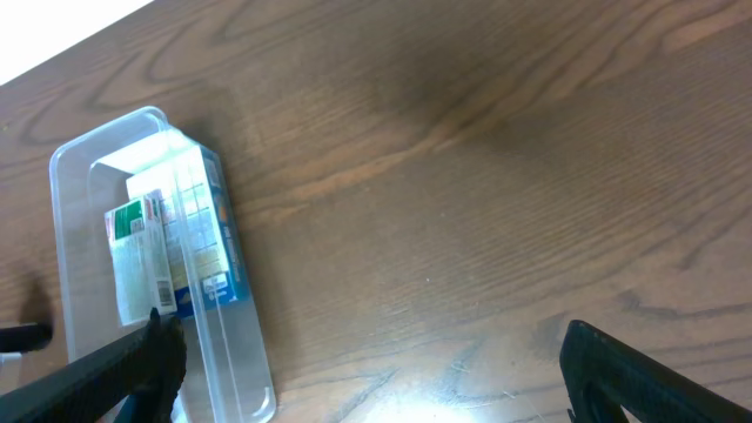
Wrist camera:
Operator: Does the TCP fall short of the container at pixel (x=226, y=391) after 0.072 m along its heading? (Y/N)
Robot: Y.
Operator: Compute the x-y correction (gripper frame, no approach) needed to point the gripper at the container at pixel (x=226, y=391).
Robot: 13.3 cm to the left / 22.0 cm down.
